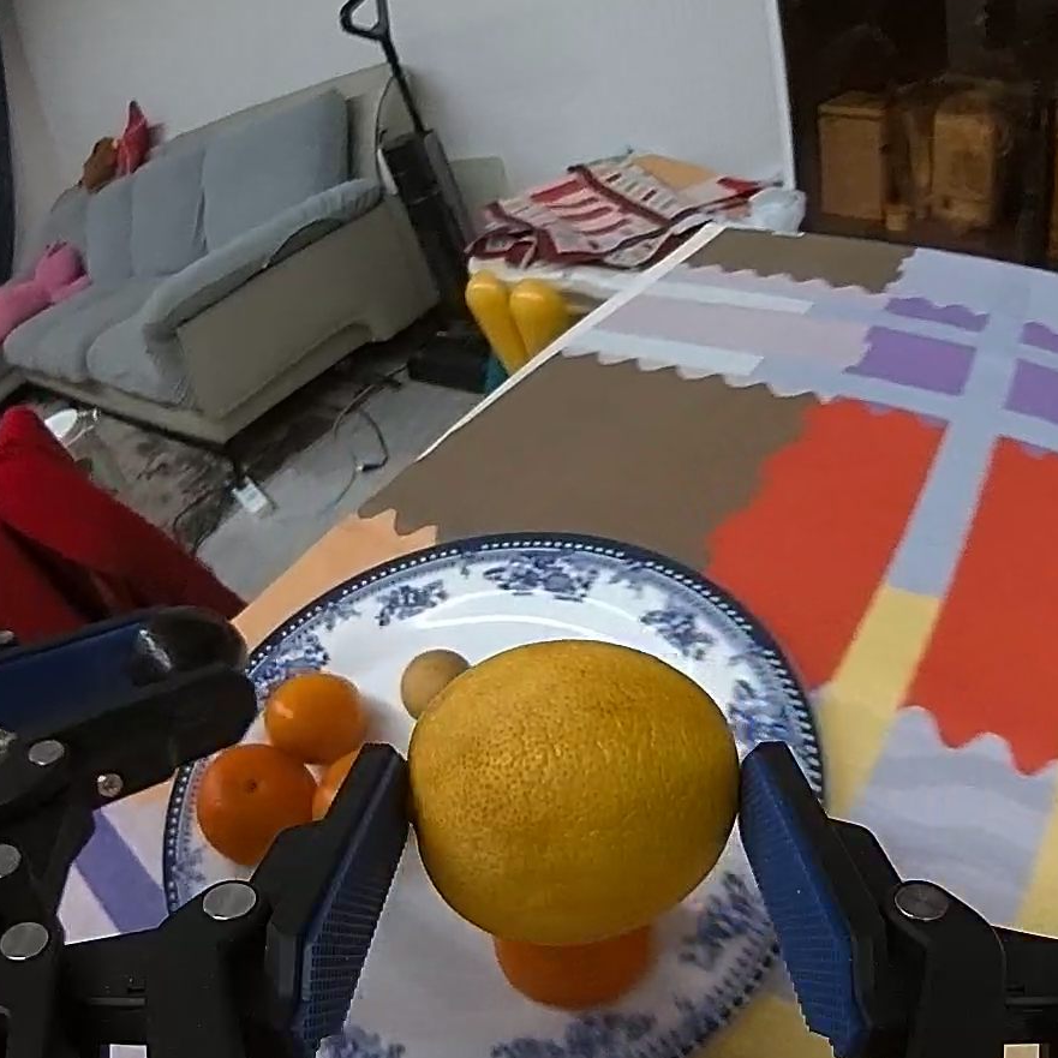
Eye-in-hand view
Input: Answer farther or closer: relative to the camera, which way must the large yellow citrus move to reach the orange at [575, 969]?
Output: farther
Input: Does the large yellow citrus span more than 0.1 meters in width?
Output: nope
